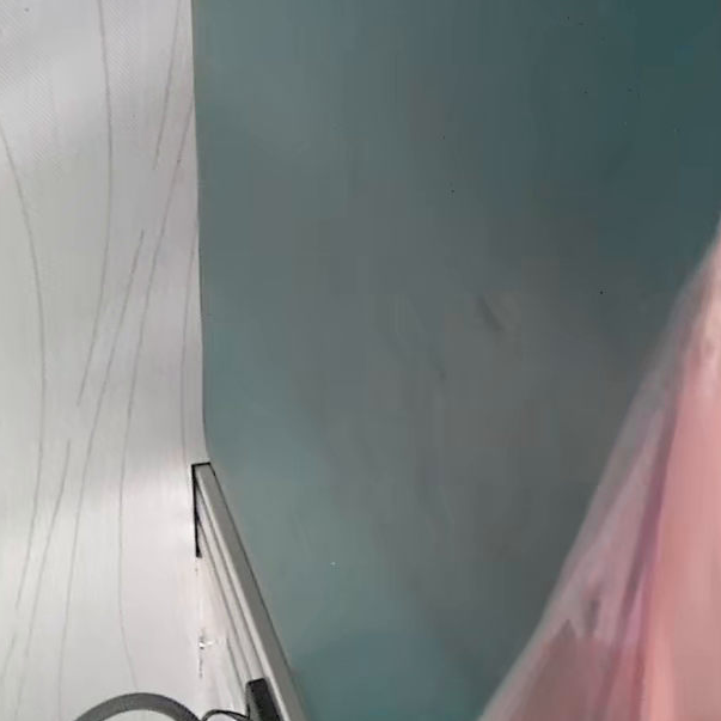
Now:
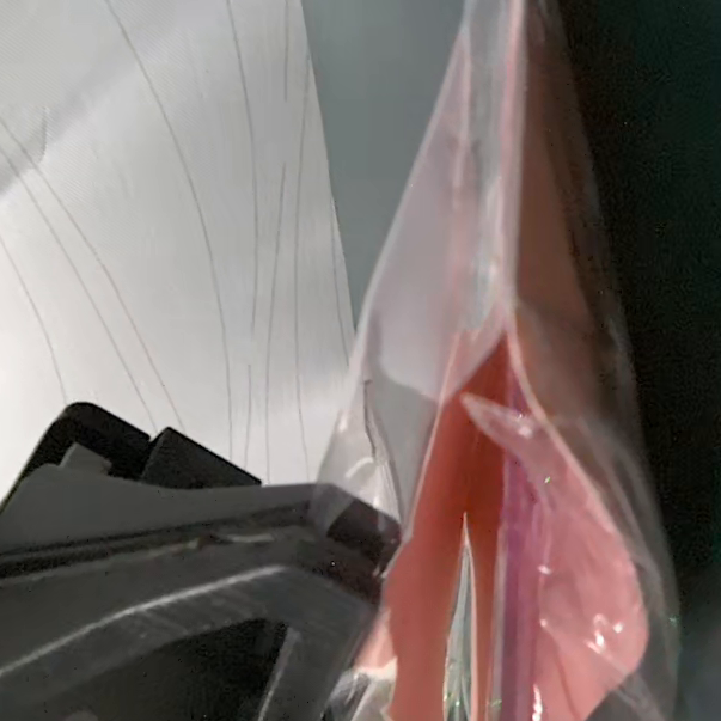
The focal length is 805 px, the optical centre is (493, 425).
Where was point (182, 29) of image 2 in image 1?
[46, 77]
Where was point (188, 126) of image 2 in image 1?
[37, 177]
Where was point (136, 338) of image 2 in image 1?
out of view
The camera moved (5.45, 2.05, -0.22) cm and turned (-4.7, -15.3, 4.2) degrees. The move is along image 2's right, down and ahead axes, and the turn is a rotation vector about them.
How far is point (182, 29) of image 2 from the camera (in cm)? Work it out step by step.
In image 1: (46, 77)
Lens distortion: small, but non-square pixels can throw off triangulation
Estimated depth ≈ 53.6 cm
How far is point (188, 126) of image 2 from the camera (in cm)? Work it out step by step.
In image 1: (37, 177)
Lens distortion: small, but non-square pixels can throw off triangulation
Estimated depth ≈ 56.6 cm
